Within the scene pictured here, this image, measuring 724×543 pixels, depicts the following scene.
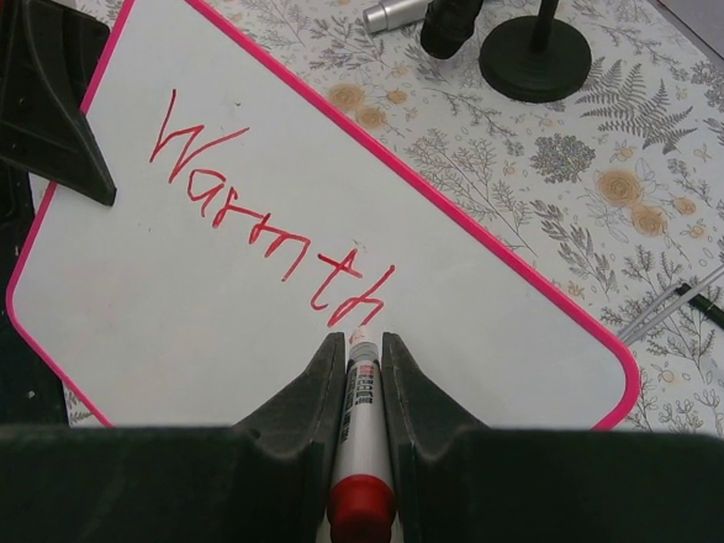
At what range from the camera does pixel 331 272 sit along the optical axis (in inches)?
10.13

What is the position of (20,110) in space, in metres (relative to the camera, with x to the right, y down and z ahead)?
(-0.212, -0.100, 0.303)

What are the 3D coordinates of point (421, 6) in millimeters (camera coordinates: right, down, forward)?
(66, -296, 543)

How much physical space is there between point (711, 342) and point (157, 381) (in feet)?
1.37

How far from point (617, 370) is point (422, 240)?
0.11 m

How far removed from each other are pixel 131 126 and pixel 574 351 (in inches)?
10.93

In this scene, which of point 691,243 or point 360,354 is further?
point 691,243

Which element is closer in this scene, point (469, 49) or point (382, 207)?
point (382, 207)

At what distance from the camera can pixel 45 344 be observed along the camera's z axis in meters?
0.35

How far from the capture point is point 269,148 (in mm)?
262

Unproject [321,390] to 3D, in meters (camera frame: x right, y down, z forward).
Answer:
(-0.008, 0.025, 0.100)

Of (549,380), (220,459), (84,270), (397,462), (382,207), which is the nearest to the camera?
(220,459)

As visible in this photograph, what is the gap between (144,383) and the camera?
0.32 m

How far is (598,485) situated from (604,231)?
447mm

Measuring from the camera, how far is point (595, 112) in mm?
486

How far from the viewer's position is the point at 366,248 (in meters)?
0.25

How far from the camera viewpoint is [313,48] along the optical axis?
557 mm

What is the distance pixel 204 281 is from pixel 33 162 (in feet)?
0.46

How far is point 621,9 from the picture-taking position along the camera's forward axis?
54.7cm

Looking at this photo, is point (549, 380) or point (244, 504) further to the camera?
point (549, 380)

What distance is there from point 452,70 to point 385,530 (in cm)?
52.9

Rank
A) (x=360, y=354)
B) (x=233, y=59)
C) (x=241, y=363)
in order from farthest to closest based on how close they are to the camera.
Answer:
(x=241, y=363) > (x=233, y=59) > (x=360, y=354)

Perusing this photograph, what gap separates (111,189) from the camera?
0.30 metres
